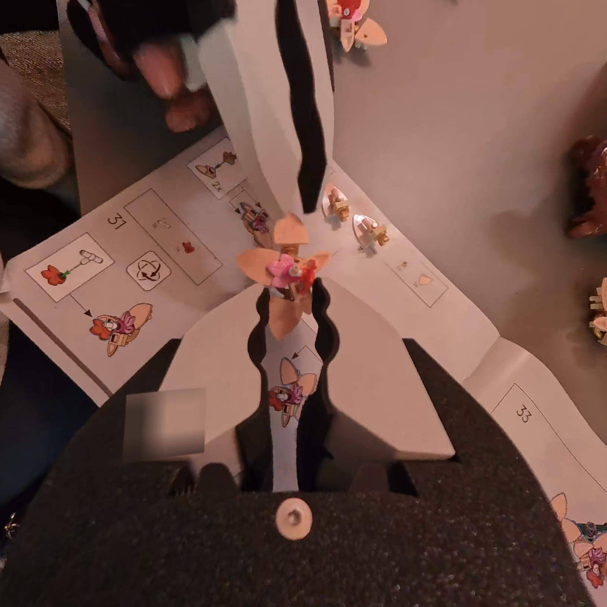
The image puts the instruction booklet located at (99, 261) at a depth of 14.6 cm.
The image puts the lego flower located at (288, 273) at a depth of 13.3 cm.
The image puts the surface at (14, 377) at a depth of 16.5 cm.
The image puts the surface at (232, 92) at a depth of 9.2 cm.
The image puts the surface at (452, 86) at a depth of 21.1 cm.
